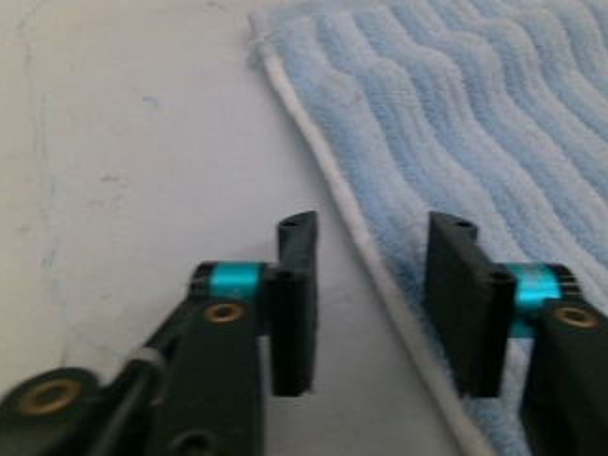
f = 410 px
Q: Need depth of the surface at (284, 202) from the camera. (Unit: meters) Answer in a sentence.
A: The distance between the lens and the surface at (284, 202) is 0.125 metres.
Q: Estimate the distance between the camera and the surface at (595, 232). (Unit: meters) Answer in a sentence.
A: The surface at (595, 232) is at a depth of 0.120 metres.
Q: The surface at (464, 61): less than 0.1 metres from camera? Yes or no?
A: No
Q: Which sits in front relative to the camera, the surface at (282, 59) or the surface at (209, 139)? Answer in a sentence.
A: Looking at the surface at (282, 59) and the surface at (209, 139), what sits nearer the lens is the surface at (209, 139).
